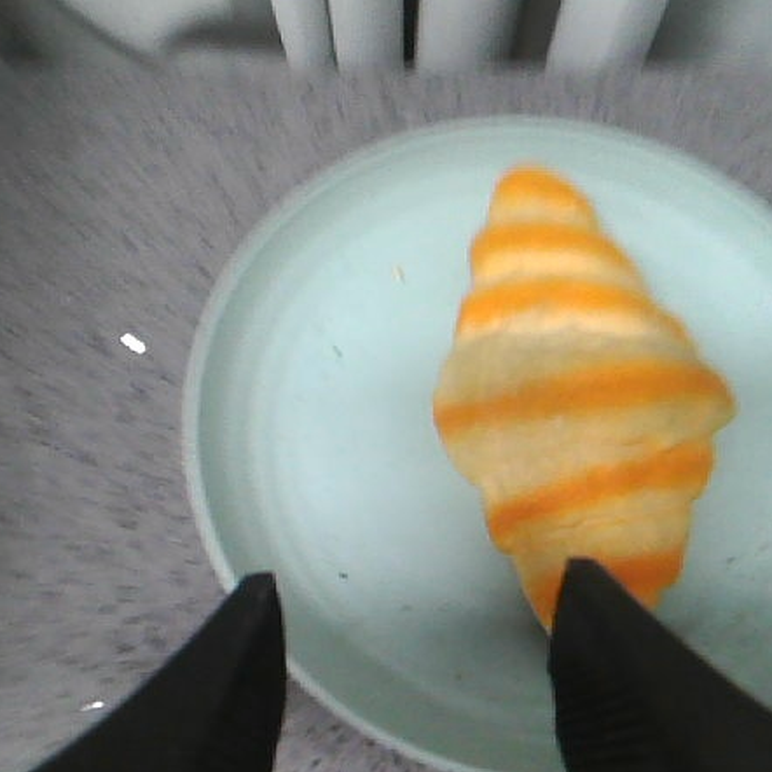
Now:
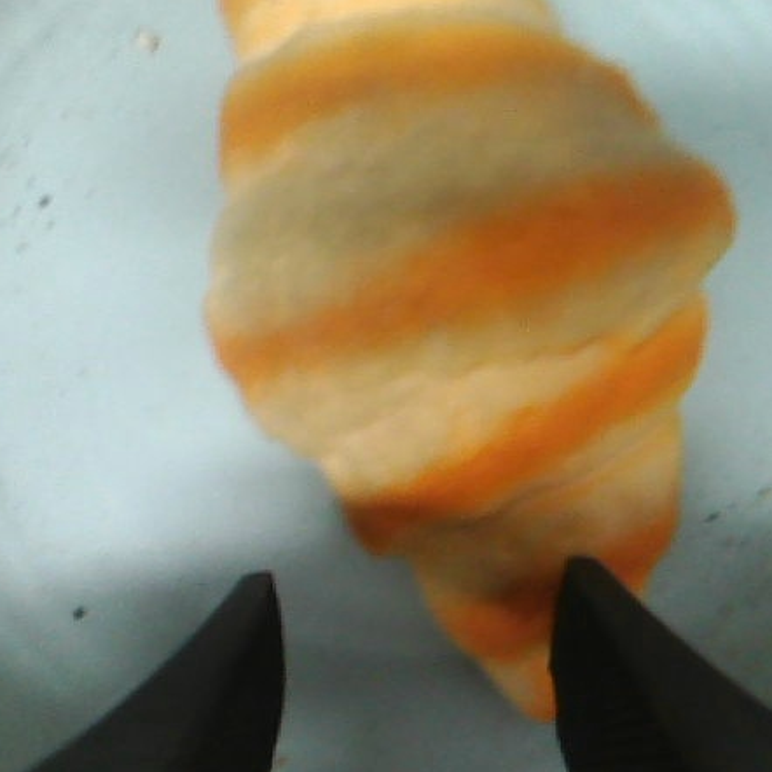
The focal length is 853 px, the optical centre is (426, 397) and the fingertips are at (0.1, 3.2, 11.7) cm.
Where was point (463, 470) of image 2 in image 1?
[560, 492]
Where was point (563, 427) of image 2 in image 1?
[619, 480]
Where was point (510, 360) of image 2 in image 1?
[594, 440]
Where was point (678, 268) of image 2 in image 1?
[692, 414]
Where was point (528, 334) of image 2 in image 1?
[605, 428]
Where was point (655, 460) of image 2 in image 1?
[674, 518]
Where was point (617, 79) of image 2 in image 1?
[675, 323]
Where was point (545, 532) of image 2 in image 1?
[600, 541]
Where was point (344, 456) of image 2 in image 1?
[497, 475]
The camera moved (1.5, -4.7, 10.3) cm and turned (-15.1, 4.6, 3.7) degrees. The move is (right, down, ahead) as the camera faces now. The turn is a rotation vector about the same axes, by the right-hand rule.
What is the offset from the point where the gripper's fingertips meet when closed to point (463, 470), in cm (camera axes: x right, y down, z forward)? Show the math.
Same point in image 1: (560, 492)
Lens distortion: small
Corrected for the turn = (560, 492) rotated by (15.1, -4.6, -3.7) degrees = (489, 259)
Parallax in y = 259 - 470 = -211 px
Pixels from centre = 259 - 397 = -138 px
Depth = (focal length · move down - pixels from centre · move ahead) / parallax = (853 · (-4.7) - (-138) · 10.3) / (-211) = (-4009.1 - (-1421.4)) / (-211) = -2587.7 / (-211) = 12.3 cm
Right of the camera = (x - centre x) · depth / focal length = (463 - 426) · 12.3 / 853 = 0.5 cm
Down from the camera = (y - centre y) · depth / focal length = (470 - 397) · 12.3 / 853 = 1.1 cm
Offset = (right, down, depth) - fingertips = (0.5, 1.1, 12.3) - (0.1, 3.2, 11.7) = (0.4, -2.1, 0.6) cm
Would closing now pinch that exact spot? maybe
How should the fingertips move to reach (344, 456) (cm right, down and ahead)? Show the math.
Same point in image 1: (497, 475)
Lens distortion: small
Corrected for the turn = (497, 475) rotated by (15.1, -4.6, -3.7) degrees = (426, 246)
Parallax in y = 246 - 456 = -210 px
Pixels from centre = 246 - 397 = -151 px
Depth = (focal length · move down - pixels from centre · move ahead) / parallax = (853 · (-4.7) - (-151) · 10.3) / (-210) = (-4009.1 - (-1555.3)) / (-210) = -2453.8 / (-210) = 11.7 cm
Right of the camera = (x - centre x) · depth / focal length = (344 - 426) · 11.7 / 853 = -1.1 cm
Down from the camera = (y - centre y) · depth / focal length = (456 - 397) · 11.7 / 853 = 0.8 cm
Offset = (right, down, depth) - fingertips = (-1.1, 0.8, 11.7) - (0.1, 3.2, 11.7) = (-1.2, -2.4, 0.0) cm
Would closing now pinch that exact spot? no
